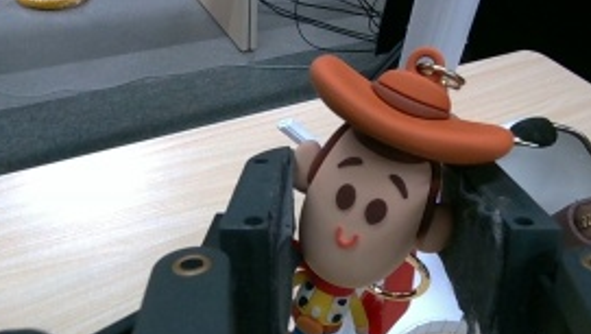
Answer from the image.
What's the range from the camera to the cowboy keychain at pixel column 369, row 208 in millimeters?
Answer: 88
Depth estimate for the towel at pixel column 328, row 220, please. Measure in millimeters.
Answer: No towel in this image
